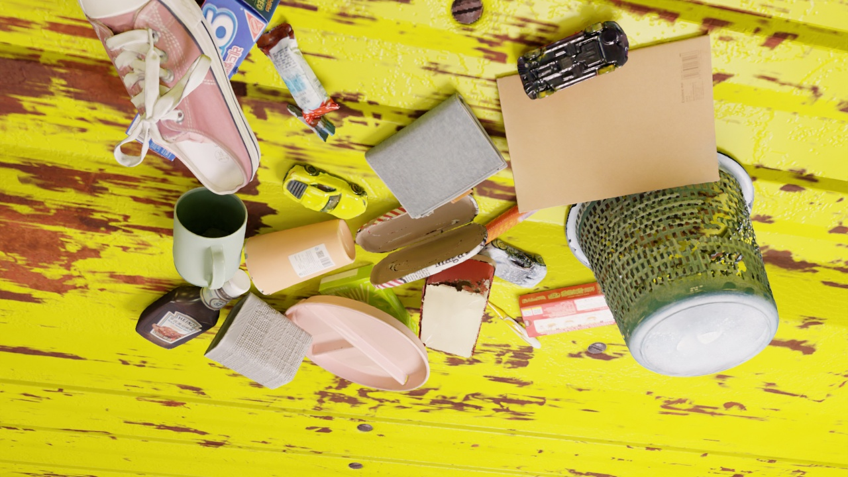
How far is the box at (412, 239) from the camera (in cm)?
74.6
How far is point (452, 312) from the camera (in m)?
0.781
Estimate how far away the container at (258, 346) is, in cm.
86.5
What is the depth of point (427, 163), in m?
0.664
